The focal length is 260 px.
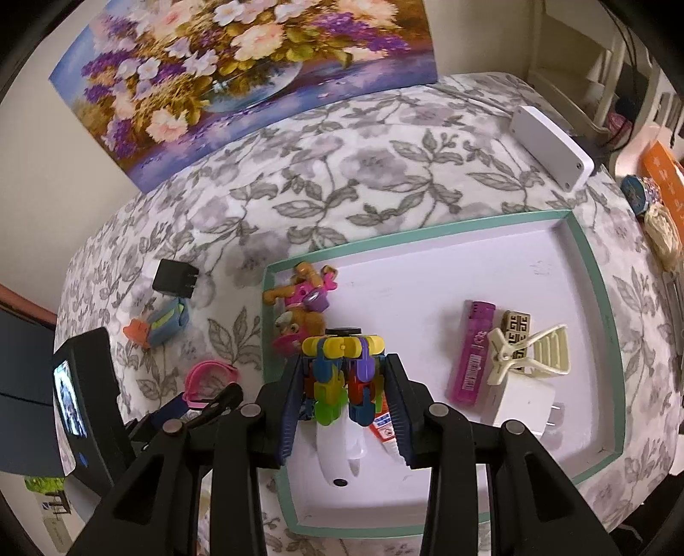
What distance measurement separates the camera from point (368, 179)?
0.259 m

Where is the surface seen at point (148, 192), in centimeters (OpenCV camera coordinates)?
(-39.2, -20.9, 40.2)

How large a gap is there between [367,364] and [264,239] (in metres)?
0.201

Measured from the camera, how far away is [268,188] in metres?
0.288

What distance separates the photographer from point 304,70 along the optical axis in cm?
27.4

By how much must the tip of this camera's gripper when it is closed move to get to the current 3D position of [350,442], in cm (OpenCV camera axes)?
(0.5, 6.1, 2.4)

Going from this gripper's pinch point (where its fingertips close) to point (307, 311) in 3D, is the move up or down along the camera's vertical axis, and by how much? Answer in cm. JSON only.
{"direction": "up", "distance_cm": 2.3}

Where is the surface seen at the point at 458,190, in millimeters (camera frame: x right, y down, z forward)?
(118, -104, 230)

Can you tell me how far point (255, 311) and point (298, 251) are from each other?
0.235 feet

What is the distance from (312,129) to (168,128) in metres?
0.256

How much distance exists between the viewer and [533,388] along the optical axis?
12.5 centimetres

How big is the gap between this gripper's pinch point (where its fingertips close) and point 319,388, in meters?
0.028

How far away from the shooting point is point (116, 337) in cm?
29.9

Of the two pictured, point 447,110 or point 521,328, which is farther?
point 447,110

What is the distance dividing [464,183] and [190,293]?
325 millimetres

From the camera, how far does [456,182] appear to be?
0.234 m

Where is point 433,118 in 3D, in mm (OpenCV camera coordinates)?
(120, -228, 270)

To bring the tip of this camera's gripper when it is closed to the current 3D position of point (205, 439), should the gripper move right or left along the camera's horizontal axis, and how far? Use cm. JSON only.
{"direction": "left", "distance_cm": 4.3}

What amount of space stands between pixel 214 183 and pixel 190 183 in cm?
6.9

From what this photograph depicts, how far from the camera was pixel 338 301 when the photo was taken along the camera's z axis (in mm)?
223

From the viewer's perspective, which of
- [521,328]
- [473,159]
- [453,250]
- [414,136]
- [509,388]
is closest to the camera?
[509,388]

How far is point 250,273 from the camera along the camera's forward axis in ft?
0.851

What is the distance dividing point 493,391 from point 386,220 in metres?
0.174

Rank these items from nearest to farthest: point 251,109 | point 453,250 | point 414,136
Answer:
point 453,250
point 414,136
point 251,109

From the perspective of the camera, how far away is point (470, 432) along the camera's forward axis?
2.45 inches

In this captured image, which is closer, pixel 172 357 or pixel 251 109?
pixel 172 357
